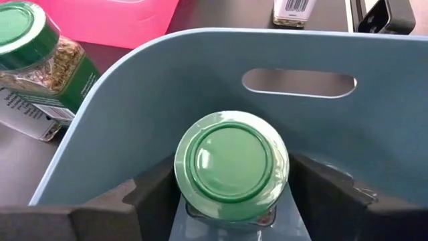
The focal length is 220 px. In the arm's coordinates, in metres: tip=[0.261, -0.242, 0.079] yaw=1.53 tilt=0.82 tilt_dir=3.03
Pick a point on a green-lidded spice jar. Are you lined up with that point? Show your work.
Green-lidded spice jar: pixel (230, 164)
Spot straight below the gripper: (236, 160)
Offset right in the image ≈ -0.007 m
Offset up in the image ≈ -0.009 m
Image right, in the arm's axes = (cos(yaw), sin(yaw)) = (cos(1.53), sin(1.53)) = (0.041, 0.999)
Image up, in the arm's axes = (-sin(yaw), cos(yaw)) = (-0.999, 0.041)
Move = offset right × image right + offset up × image up = -0.007 × (0.041, 0.999) + (-0.009) × (-0.999, 0.041) = (0.009, -0.007) m
Target = tip + move = (0.261, -0.242) + (0.009, -0.007) = (0.270, -0.249) m
Distance to move = √(0.009² + (-0.007)²) = 0.011 m
Lined up (within 0.02 m)? 0.011 < 0.02, so yes
